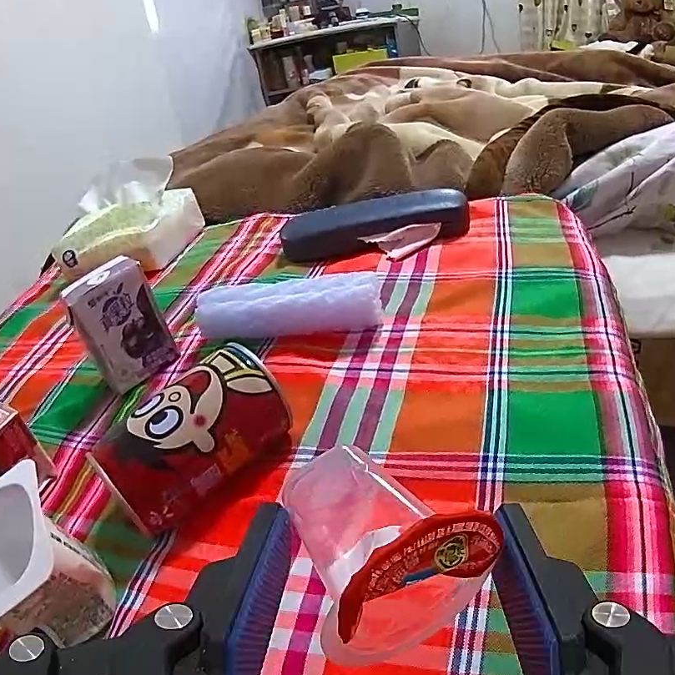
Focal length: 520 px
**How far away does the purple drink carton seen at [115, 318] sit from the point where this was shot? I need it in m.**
I'd say 0.271 m.

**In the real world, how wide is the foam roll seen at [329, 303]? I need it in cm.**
The foam roll seen at [329, 303]: about 3.2 cm.

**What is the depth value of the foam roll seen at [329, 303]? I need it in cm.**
I'd estimate 28.0 cm.

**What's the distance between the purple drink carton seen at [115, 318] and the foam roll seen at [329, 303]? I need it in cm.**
Somewhere around 12.8 cm.

